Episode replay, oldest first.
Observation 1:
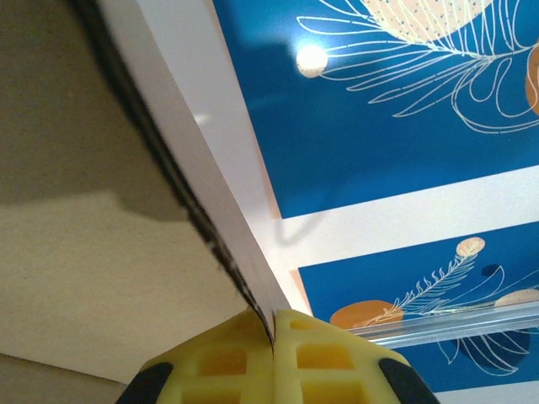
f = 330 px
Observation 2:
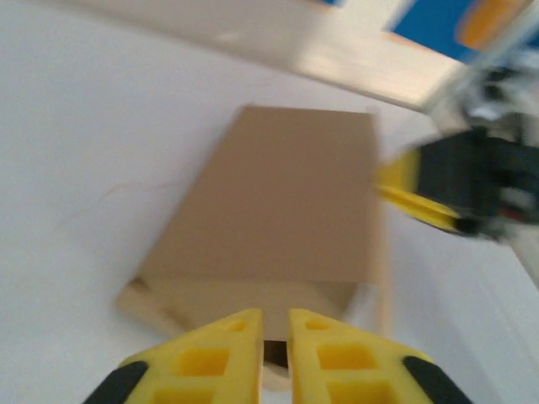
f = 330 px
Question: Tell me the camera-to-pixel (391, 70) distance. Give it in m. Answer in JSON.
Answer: {"estimate_m": 0.714}

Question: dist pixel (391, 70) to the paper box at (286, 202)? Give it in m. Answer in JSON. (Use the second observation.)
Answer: {"estimate_m": 0.589}

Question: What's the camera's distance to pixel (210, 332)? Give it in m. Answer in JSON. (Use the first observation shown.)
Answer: {"estimate_m": 0.076}

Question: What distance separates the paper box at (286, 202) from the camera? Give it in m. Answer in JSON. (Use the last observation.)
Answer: {"estimate_m": 0.262}

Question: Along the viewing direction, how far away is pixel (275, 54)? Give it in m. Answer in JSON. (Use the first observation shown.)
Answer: {"estimate_m": 0.372}

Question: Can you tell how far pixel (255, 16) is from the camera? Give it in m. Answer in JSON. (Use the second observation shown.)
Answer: {"estimate_m": 0.535}

